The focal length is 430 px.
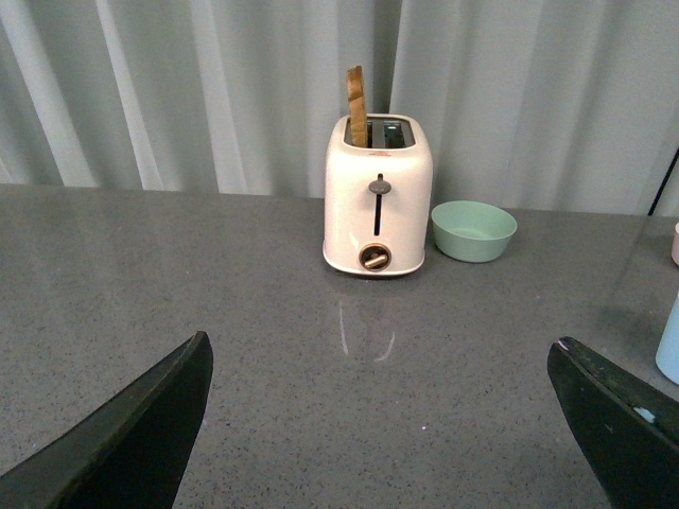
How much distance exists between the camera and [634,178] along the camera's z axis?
695 millimetres

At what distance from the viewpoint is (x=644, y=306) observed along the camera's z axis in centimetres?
51.1

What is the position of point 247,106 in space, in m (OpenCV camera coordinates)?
(-0.150, -0.252, 0.691)

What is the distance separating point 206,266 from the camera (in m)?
0.581

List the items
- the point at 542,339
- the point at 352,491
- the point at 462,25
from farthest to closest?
the point at 462,25 > the point at 542,339 > the point at 352,491

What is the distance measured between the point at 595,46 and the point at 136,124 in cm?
72.7

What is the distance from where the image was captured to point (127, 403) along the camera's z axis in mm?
74

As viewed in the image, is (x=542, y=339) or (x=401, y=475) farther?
(x=542, y=339)

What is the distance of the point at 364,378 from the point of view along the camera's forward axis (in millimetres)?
411

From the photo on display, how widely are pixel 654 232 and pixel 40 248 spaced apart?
953 mm

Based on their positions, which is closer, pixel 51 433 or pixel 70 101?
pixel 51 433

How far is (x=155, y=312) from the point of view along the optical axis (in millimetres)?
497

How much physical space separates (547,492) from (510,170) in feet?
1.737

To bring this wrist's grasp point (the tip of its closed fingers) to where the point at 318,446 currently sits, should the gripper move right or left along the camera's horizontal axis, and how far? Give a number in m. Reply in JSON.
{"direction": "left", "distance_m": 0.026}

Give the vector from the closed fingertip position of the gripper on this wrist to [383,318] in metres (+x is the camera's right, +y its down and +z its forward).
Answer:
(0.042, 0.046, 0.387)

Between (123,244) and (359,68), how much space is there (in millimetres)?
426

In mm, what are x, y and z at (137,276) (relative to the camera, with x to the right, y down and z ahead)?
(-269, 21, 563)

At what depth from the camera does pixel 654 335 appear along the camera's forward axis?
465 mm

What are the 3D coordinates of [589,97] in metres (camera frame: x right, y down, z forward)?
(0.384, -0.251, 0.644)

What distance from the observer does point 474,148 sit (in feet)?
2.265

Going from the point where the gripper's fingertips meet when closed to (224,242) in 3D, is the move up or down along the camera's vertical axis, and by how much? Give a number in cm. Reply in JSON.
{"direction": "up", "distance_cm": 4.9}

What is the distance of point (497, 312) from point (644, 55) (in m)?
0.446

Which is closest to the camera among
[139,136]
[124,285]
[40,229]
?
[124,285]

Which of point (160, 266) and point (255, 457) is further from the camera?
point (160, 266)

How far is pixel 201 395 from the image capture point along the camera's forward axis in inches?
3.70

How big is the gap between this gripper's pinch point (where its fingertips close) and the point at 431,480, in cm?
27.4

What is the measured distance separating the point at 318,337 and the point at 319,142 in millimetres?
377
